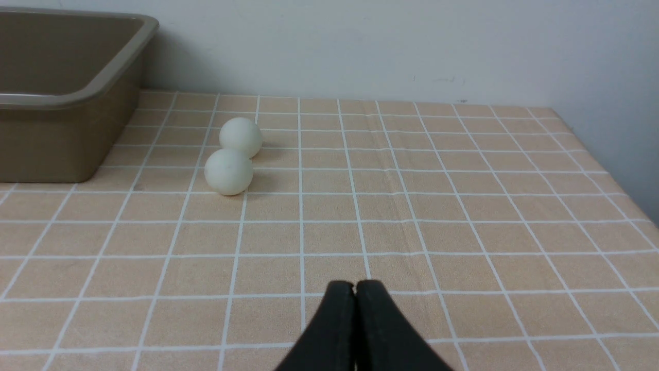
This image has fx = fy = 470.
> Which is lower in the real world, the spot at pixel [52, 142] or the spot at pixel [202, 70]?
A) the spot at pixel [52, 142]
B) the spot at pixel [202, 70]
B
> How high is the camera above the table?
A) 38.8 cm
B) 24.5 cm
B
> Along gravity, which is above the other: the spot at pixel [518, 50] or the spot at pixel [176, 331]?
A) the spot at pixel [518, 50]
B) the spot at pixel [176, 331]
A
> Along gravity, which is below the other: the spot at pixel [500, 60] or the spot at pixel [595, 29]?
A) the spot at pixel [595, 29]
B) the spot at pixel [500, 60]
B
